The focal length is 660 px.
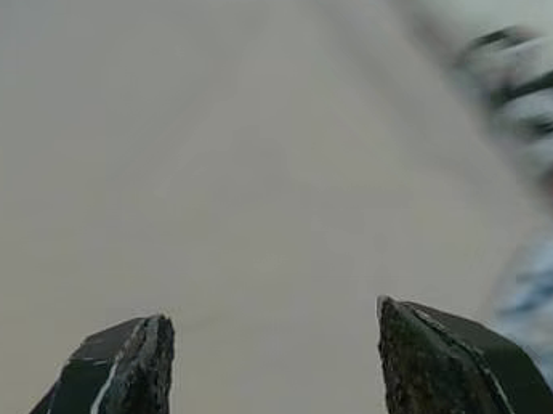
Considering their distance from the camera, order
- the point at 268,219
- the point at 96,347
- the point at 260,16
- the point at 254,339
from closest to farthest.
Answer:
the point at 96,347 → the point at 254,339 → the point at 268,219 → the point at 260,16

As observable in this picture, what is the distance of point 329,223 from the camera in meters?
0.427

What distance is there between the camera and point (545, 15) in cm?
51.0

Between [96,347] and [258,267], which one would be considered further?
[258,267]

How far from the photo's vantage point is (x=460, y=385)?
0.076m

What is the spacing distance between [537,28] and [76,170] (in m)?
0.349

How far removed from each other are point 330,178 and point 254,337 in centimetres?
13.6

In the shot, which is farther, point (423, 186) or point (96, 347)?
point (423, 186)

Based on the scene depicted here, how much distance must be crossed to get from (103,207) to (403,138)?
0.709 feet

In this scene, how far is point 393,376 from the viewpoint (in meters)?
0.104

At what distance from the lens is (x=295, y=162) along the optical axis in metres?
0.461

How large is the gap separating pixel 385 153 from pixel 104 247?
0.206 meters

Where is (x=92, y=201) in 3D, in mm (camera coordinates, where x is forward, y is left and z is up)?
(424, 122, 3)

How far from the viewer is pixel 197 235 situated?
16.24 inches

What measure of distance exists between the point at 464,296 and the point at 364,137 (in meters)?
0.142

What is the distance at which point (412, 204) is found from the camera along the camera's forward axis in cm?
44.2

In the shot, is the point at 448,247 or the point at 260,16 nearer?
the point at 448,247

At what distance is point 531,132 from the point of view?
490mm

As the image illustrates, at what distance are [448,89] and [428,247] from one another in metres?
0.155

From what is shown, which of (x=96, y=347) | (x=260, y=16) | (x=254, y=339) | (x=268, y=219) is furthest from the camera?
(x=260, y=16)

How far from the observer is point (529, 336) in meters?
0.378

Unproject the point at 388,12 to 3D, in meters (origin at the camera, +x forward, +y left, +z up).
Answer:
(0.579, -0.093, 0.163)

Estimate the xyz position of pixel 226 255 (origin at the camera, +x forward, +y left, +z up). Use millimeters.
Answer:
(404, 31, -31)
